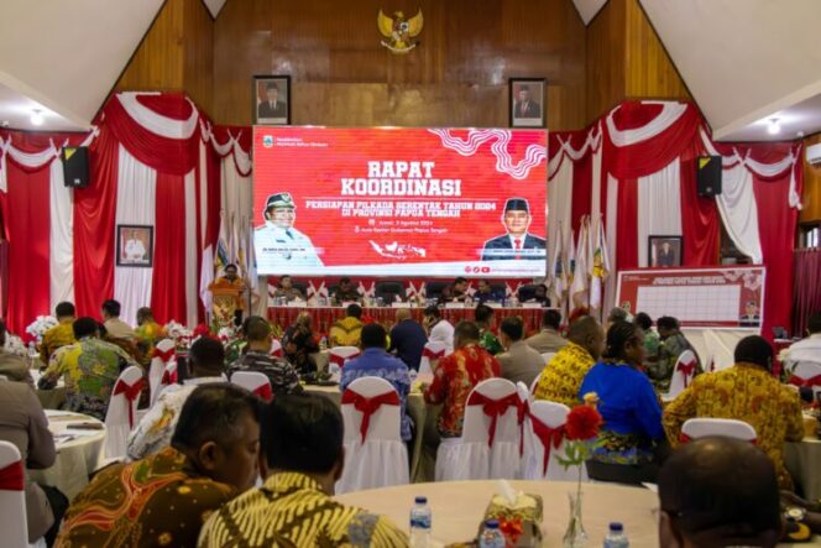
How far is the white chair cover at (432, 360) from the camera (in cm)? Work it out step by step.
Opposite edges: (442, 342), (419, 372)
Physical size ~ 30.7 cm
Apparent size = sqrt((442 - 419)**2 + (372 - 342)**2) = 38 px
Focal length ~ 820 px
Distance = focal length * physical size / apparent size = 820 * 30.7 / 38 = 662.5 cm
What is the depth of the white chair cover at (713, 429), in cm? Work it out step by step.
Opposite edges: (680, 429), (755, 430)
Physical size ~ 28.7 cm
Apparent size = sqrt((755 - 680)**2 + (430 - 429)**2) = 75 px
Distance = focal length * physical size / apparent size = 820 * 28.7 / 75 = 313.8 cm
